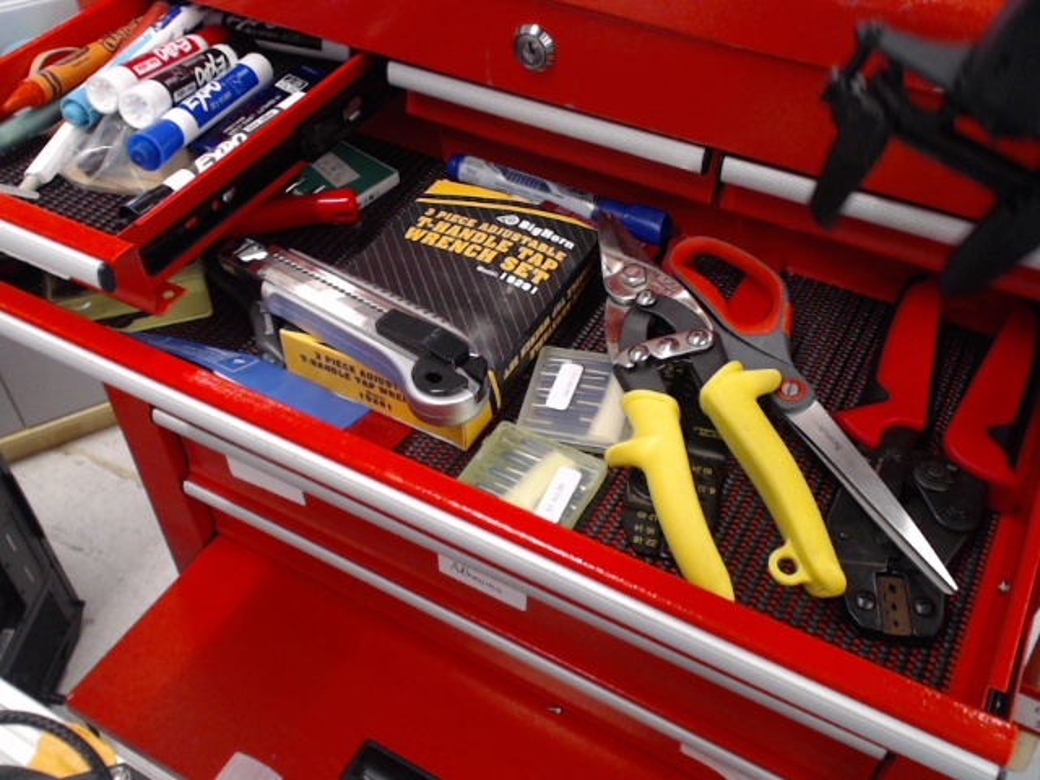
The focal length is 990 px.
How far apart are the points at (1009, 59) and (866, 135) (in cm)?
4.7
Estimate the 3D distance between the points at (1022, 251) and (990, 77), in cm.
6.2
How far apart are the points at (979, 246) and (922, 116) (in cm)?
5.7
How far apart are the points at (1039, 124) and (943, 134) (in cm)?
3.0
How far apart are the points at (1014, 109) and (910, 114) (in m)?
0.03
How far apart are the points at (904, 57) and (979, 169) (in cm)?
4.6
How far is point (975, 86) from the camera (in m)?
0.30
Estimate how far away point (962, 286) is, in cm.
34.7
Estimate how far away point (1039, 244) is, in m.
0.32
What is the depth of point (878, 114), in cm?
31.7
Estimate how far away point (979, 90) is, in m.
0.30
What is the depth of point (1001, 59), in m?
0.29
